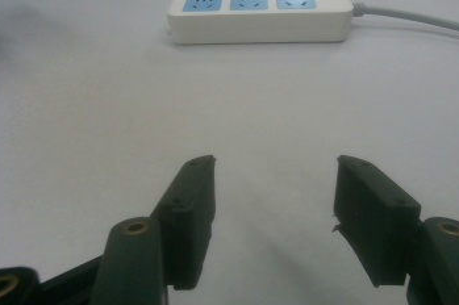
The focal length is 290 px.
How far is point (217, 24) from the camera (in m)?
0.254
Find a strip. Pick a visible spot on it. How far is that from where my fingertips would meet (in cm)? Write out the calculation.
Where the fingertips would meet: pixel (273, 174), depth ~ 11.2 cm
Strip: pixel (259, 23), depth ~ 25.3 cm
Ahead = object depth - fingertip depth = 25.3 - 11.2 = 14.1 cm
Right of the fingertips ~ -0.1 cm
Down from the fingertips ~ -12.6 cm
Straight-line distance = sqrt(ahead**2 + right**2 + down**2) = sqrt(14.1**2 + (-0.1)**2 + (-12.6)**2) = 18.9 cm
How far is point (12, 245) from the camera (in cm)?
14.6
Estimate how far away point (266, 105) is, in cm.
21.2
